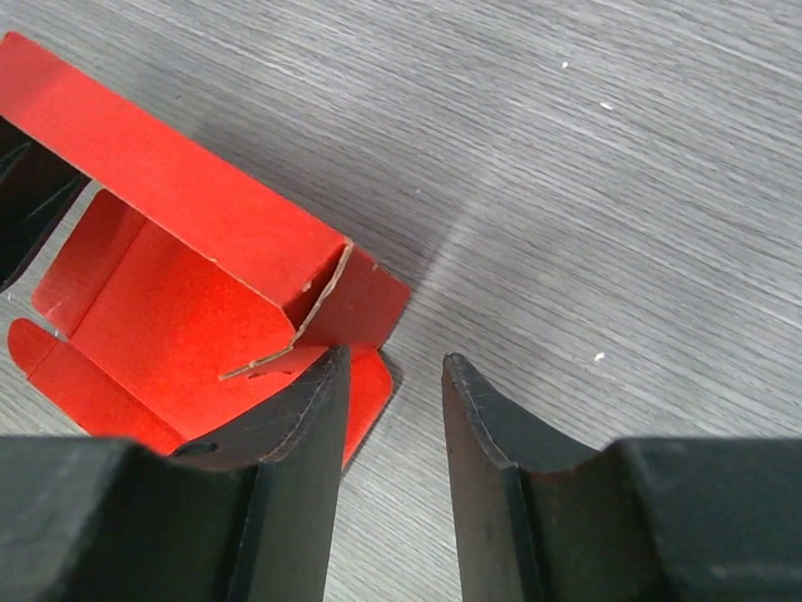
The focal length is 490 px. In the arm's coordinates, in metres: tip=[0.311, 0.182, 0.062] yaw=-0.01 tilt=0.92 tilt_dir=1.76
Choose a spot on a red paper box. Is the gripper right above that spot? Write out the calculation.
Red paper box: at (196, 289)
Where the gripper would land: (424, 348)
Offset right in the picture ≈ -0.100 m
Offset up in the picture ≈ 0.023 m
Picture right, in the arm's axes = (cos(yaw), sin(yaw)) = (cos(-0.01), sin(-0.01)) = (1.000, -0.010)
Picture up, in the arm's axes = (-sin(yaw), cos(yaw)) = (0.010, 1.000)
Move = offset right × picture right + offset up × picture up = -0.100 × (1.000, -0.010) + 0.023 × (0.010, 1.000) = (-0.100, 0.024) m
Target = tip + move = (0.311, 0.182) + (-0.100, 0.024) = (0.211, 0.206) m
Distance to move = √((-0.100)² + 0.024²) = 0.103 m
Lined up (within 0.02 m)? 0.103 ≥ 0.02, so no
